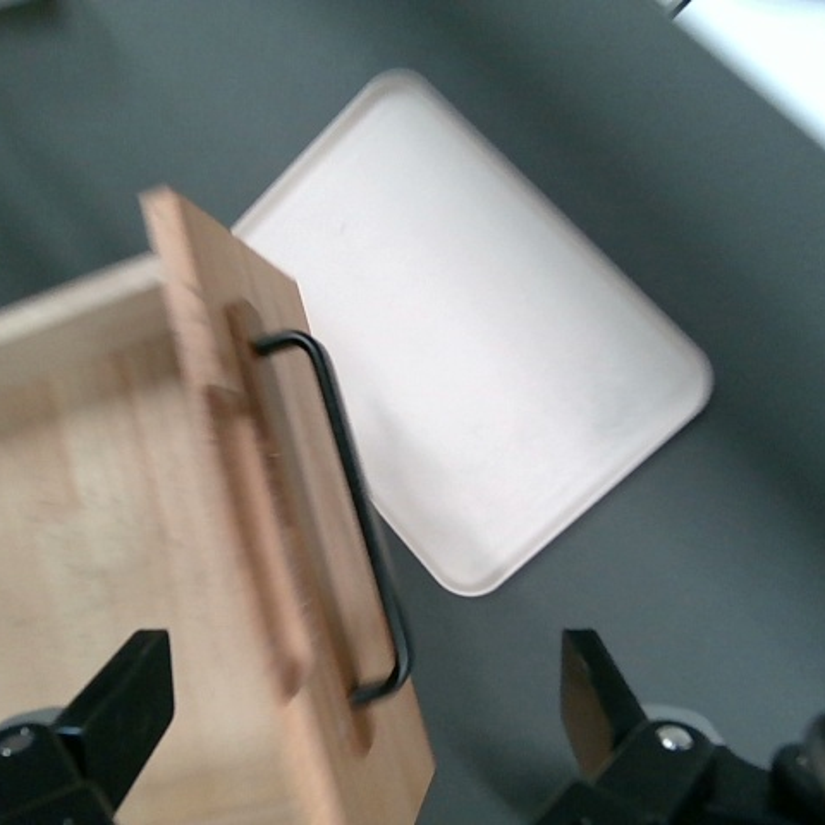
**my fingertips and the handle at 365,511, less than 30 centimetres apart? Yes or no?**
Yes

